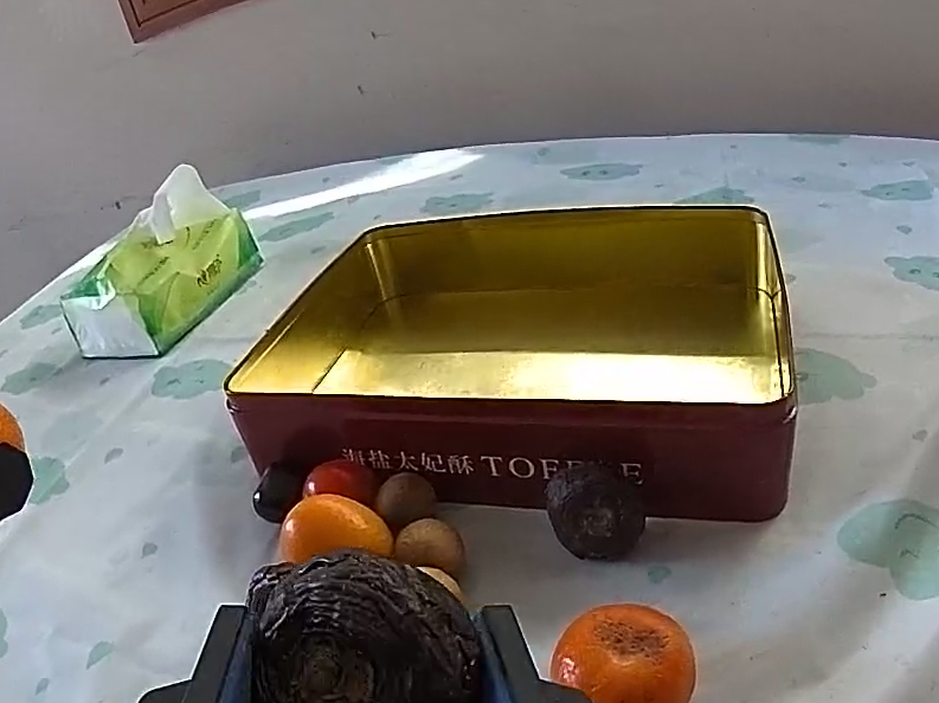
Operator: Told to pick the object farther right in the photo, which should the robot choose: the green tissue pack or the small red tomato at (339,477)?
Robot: the small red tomato
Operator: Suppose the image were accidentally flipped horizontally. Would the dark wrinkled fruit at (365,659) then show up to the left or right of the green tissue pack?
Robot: left
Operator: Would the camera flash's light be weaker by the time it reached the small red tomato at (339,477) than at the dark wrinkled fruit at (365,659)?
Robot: yes
